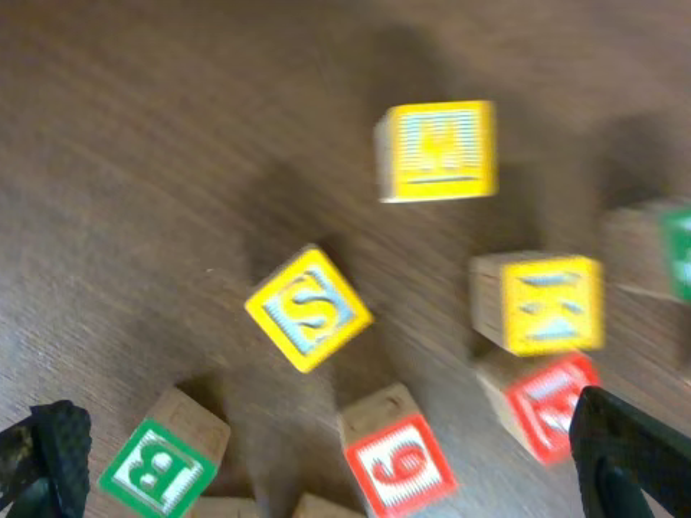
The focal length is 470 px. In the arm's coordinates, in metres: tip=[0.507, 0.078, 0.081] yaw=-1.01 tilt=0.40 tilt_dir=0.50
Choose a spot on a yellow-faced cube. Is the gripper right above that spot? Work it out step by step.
Yellow-faced cube: at (307, 308)
Where the gripper would land: (309, 352)
Gap right in the image ≈ 0.000 m
Gap up in the image ≈ 0.014 m
Image right, in the arm's axes = (cos(yaw), sin(yaw)) = (cos(-1.01), sin(-1.01)) = (0.532, -0.847)
Image up, in the arm's axes = (-sin(yaw), cos(yaw)) = (0.847, 0.532)
Move = gap right × image right + gap up × image up = 0.000 × (0.532, -0.847) + 0.014 × (0.847, 0.532) = (0.012, 0.007) m
Target = tip + move = (0.507, 0.078) + (0.012, 0.007) = (0.519, 0.085) m
Length of the move = √(0.012² + 0.007²) = 0.014 m
Lined up (within 0.02 m)? 0.014 < 0.02, so yes
